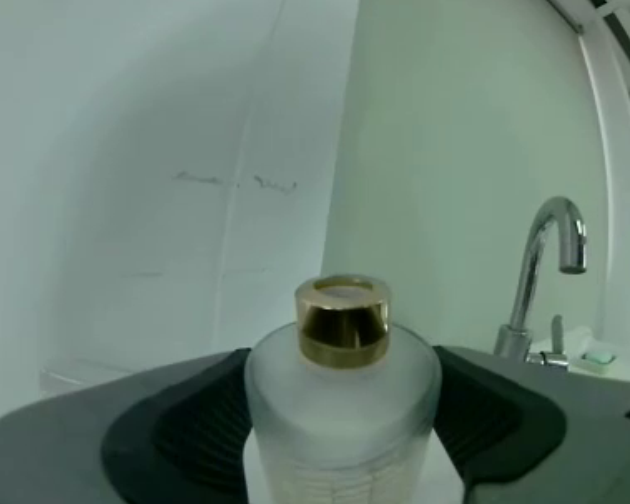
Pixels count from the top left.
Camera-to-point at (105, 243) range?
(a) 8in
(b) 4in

(a)

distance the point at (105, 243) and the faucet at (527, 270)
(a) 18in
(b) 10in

(a)

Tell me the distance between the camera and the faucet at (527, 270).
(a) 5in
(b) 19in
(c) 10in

(c)

